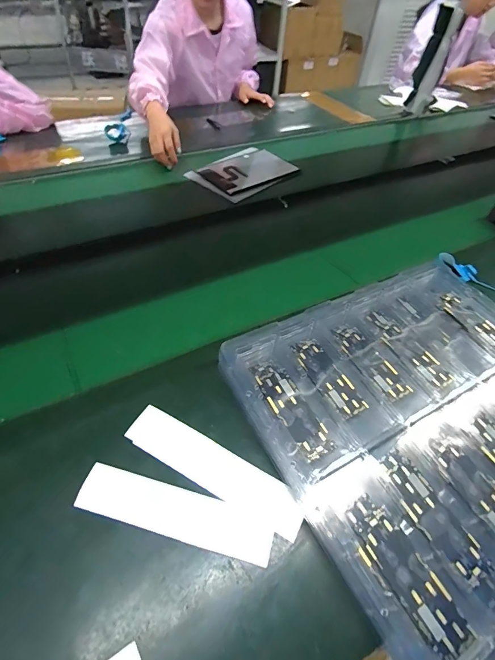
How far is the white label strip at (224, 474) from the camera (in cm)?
42.4
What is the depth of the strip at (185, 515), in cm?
38.8
